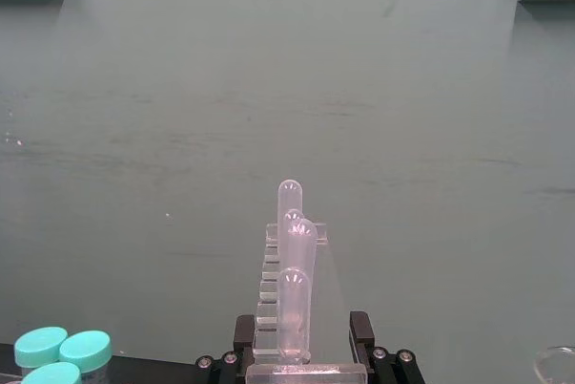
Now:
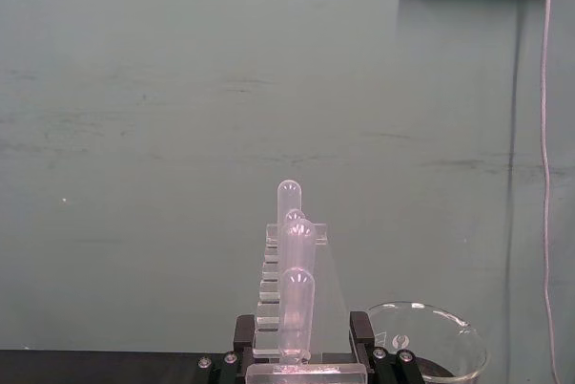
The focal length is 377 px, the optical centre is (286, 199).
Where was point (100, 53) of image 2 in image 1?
[212, 78]
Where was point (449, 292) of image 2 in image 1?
[551, 328]
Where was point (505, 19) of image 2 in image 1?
out of view
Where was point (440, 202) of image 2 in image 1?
[546, 231]
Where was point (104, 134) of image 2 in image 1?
[209, 153]
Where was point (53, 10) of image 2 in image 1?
[174, 39]
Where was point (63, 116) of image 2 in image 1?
[173, 136]
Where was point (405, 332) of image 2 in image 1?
[574, 381]
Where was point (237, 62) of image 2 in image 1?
[342, 87]
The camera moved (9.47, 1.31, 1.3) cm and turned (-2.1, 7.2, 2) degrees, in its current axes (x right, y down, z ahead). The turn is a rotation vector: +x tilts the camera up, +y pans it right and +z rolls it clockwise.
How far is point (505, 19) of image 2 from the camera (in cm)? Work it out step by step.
Same point in image 1: out of view, so can't triangulate
Depth by eye ≈ 66.0 cm
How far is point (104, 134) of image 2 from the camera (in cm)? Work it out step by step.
Same point in image 1: (209, 153)
Lens distortion: small
Corrected for the turn = (209, 153) rotated by (2.1, -7.2, -2) degrees = (156, 141)
Shift in x = 156 − 104 = 52 px
Pixels from centre = 156 − 286 = -130 px
Depth = (focal length × move right − pixels from centre × move ahead) ÷ shift = (377 × 9.47 − (-130) × 1.3) ÷ 52 = (3570.19 − (-169)) ÷ 52 = 3739.19 ÷ 52 = 71.9 cm
